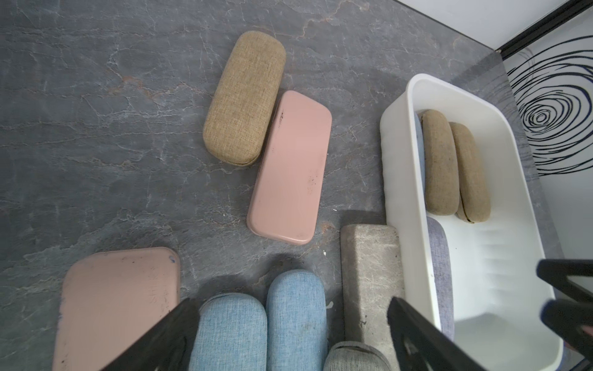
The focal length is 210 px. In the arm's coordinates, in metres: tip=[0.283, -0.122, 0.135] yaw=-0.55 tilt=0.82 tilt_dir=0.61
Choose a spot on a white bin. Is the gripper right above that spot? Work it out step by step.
White bin: at (501, 294)
Going straight down, the gripper lands at: (245, 273)
Gap right in the image ~ 0.410 m
Gap up in the image ~ -0.048 m
Image right, in the arm's axes = (cos(yaw), sin(yaw)) = (cos(-0.55), sin(-0.55)) = (0.853, -0.523)
Image up, in the arm's axes = (-sin(yaw), cos(yaw)) = (0.523, 0.853)
Move = gap right * image right + gap up * image up = 0.410 * (0.853, -0.523) + (-0.048) * (0.523, 0.853) = (0.325, -0.255) m
Target = tip + move = (0.283, -0.122) + (0.325, -0.255) = (0.608, -0.377) m
Length of the move = sqrt(0.325**2 + (-0.255)**2) = 0.413 m
Lined up (within 0.02 m)? 0.413 >= 0.02, so no
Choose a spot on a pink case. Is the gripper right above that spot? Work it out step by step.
Pink case: at (287, 191)
Going straight down, the gripper lands at: (245, 273)
Gap right in the image ~ 0.033 m
Gap up in the image ~ 0.076 m
Image right, in the arm's axes = (cos(yaw), sin(yaw)) = (cos(-0.55), sin(-0.55)) = (0.853, -0.523)
Image up, in the arm's axes = (-sin(yaw), cos(yaw)) = (0.523, 0.853)
Move = gap right * image right + gap up * image up = 0.033 * (0.853, -0.523) + 0.076 * (0.523, 0.853) = (0.068, 0.048) m
Target = tip + move = (0.283, -0.122) + (0.068, 0.048) = (0.351, -0.074) m
Length of the move = sqrt(0.068**2 + 0.048**2) = 0.083 m
Lined up (within 0.02 m)? 0.083 >= 0.02, so no
